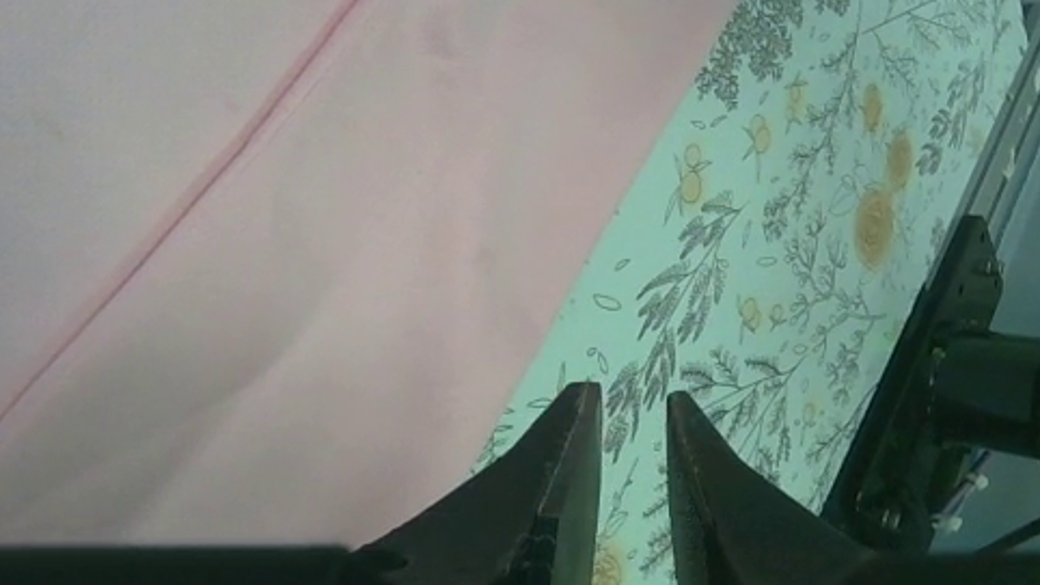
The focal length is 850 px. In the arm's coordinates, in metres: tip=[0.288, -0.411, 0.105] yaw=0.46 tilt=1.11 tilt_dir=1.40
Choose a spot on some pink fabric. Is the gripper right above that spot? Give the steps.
Pink fabric: pixel (298, 363)
Going straight down, the gripper lands at: (359, 357)
Gap right in the image ≈ -0.014 m
Gap up in the image ≈ 0.000 m
Image right, in the arm's axes = (cos(yaw), sin(yaw)) = (cos(0.46), sin(0.46)) = (0.896, 0.444)
Image up, in the arm's axes = (-sin(yaw), cos(yaw)) = (-0.444, 0.896)
Move = gap right × image right + gap up × image up = -0.014 × (0.896, 0.444) + 0.000 × (-0.444, 0.896) = (-0.013, -0.006) m
Target = tip + move = (0.288, -0.411) + (-0.013, -0.006) = (0.275, -0.417) m
Distance to move = √((-0.013)² + (-0.006)²) = 0.014 m
Lined up (within 0.02 m)? 0.014 < 0.02, so yes
